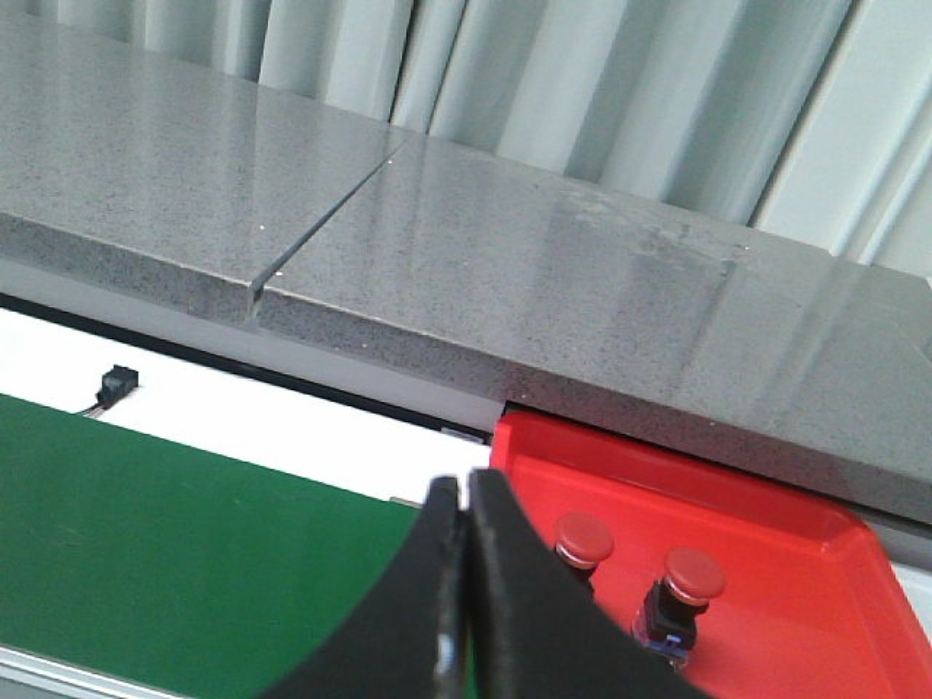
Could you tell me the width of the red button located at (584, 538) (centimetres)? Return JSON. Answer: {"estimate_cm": 3.5}
